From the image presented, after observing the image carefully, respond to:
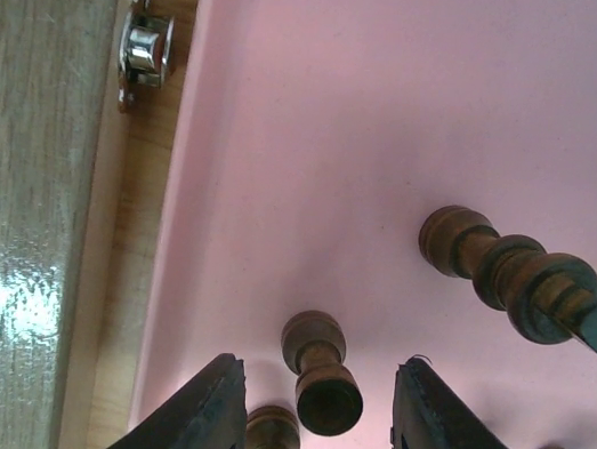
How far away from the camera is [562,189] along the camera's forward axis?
0.386 feet

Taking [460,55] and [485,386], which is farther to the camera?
[485,386]

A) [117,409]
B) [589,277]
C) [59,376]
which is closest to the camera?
[589,277]

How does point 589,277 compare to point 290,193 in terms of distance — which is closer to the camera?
point 589,277

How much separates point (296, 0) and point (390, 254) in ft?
0.215

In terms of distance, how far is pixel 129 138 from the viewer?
10.7 cm

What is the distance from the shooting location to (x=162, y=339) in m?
0.110

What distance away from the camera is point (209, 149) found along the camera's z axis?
105 mm

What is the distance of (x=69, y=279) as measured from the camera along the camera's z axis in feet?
0.295

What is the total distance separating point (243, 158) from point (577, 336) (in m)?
0.077

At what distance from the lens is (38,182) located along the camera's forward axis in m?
0.085

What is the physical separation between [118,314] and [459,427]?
8.8cm

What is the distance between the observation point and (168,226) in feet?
0.343

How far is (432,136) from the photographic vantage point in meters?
0.111

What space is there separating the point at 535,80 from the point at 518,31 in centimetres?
1.3

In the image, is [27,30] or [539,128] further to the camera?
[539,128]

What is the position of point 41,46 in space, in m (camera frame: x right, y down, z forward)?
(-0.045, -0.031, 0.080)

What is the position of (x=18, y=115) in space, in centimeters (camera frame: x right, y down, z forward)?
(-5.0, -1.9, 8.2)

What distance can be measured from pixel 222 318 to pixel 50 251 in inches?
1.73

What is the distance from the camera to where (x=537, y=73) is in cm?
11.0

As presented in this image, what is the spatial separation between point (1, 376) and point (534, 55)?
0.462 feet

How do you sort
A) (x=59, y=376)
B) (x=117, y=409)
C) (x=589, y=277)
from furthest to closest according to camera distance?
1. (x=117, y=409)
2. (x=59, y=376)
3. (x=589, y=277)

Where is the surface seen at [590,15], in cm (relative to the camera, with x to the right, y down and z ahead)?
(7.4, -5.3, 10.9)
